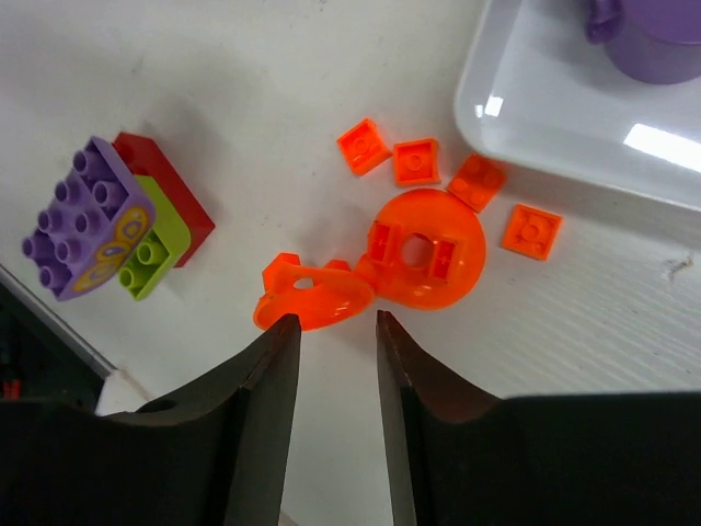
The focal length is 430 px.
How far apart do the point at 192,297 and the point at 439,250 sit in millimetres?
134

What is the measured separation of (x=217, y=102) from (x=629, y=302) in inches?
7.55

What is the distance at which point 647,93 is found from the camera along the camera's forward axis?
0.135m

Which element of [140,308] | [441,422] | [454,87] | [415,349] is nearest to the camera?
[441,422]

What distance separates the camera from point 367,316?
0.597 feet

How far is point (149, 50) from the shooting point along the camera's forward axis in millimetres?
222

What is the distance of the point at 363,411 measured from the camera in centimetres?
18.6

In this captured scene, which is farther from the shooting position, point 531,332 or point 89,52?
point 89,52

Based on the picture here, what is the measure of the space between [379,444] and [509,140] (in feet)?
0.433

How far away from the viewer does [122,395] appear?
0.801 feet

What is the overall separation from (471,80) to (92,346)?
25.5cm

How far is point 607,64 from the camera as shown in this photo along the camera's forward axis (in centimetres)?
13.9

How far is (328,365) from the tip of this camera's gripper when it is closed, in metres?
0.049

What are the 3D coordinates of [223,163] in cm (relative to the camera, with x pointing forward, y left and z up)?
(20.7, 6.2, 4.9)

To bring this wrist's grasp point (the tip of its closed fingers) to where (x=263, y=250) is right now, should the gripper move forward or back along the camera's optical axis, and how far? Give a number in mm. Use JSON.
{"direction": "forward", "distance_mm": 52}

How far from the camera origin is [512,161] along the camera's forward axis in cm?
14.6

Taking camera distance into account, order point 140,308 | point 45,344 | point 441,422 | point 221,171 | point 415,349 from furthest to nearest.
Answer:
point 45,344
point 140,308
point 221,171
point 415,349
point 441,422

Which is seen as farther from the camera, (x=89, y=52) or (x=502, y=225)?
(x=89, y=52)

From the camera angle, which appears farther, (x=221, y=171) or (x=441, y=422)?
(x=221, y=171)

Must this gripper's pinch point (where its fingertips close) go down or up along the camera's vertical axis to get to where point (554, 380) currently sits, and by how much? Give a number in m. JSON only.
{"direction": "down", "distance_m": 0.022}

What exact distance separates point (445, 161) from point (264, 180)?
8.3cm

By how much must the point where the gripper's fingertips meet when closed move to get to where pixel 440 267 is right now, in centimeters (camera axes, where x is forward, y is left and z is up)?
(0.5, -3.7, 1.9)

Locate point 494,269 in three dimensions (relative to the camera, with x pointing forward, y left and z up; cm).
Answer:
(16.0, -5.2, -0.1)

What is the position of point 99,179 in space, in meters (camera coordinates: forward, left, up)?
(0.167, 0.099, 0.034)

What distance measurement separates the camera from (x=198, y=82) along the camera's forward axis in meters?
0.210

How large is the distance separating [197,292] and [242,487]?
158 millimetres

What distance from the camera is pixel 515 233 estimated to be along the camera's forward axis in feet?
0.505
